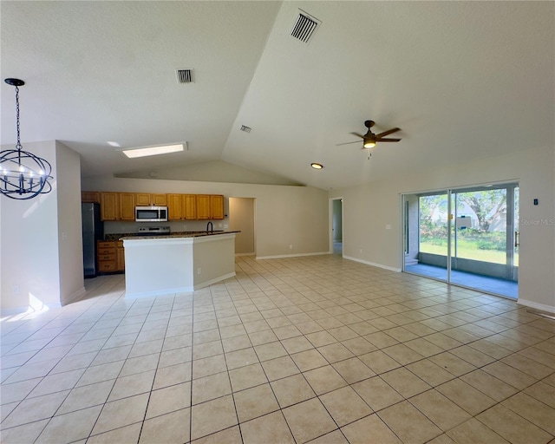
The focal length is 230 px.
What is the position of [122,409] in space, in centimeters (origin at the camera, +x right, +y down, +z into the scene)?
(-118, 143, 172)

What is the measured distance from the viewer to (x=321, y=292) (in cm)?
436

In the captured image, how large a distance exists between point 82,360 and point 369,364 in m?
2.93

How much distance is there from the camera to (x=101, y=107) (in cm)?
298

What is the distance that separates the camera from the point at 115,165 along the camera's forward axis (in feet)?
18.2

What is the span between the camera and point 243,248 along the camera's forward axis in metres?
8.90

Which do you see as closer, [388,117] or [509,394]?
[509,394]

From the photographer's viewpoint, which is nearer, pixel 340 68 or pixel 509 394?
pixel 509 394

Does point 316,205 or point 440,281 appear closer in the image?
point 440,281

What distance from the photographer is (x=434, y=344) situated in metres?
2.56

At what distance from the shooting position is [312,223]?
8.60 meters

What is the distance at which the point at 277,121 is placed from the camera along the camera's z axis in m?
4.22

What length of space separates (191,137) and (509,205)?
6242mm

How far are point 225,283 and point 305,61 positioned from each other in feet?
14.3

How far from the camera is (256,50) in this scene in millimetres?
2547

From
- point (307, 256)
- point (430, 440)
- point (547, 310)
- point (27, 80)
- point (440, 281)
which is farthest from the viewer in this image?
point (307, 256)

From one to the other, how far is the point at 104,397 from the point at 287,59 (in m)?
3.79

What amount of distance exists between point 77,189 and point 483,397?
6306 mm

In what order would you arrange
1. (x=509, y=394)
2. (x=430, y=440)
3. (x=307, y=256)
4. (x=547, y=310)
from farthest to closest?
(x=307, y=256) > (x=547, y=310) > (x=509, y=394) > (x=430, y=440)

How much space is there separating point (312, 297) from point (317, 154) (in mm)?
3296

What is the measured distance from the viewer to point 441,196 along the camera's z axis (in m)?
5.07

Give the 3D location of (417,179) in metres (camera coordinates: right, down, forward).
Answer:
(3.30, -1.01, 5.32)

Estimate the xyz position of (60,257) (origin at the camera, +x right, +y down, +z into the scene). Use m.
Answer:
(-3.54, 0.59, 3.69)
